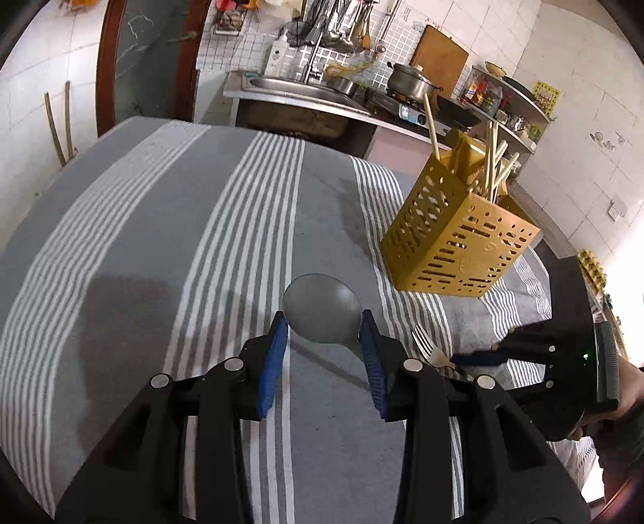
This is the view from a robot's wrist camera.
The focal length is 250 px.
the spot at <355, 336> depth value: 12cm
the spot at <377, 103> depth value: 105cm
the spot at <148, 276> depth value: 17cm
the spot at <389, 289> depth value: 25cm
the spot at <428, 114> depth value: 20cm
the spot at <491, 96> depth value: 123cm
